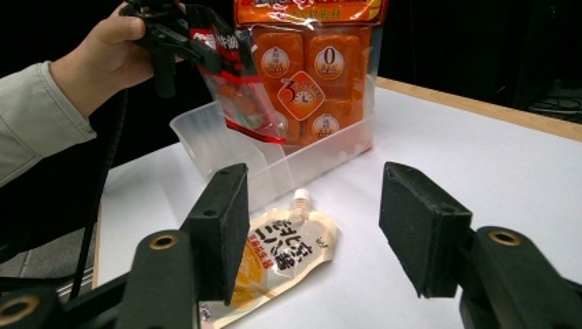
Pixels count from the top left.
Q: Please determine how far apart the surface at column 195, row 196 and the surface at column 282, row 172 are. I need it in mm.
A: roughly 134mm
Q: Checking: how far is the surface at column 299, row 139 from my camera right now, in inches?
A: roughly 16in
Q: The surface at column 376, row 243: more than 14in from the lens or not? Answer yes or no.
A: no
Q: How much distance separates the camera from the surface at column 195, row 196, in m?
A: roughly 0.39m
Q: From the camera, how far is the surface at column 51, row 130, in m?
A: roughly 0.35m
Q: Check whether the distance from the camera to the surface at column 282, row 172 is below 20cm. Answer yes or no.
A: no
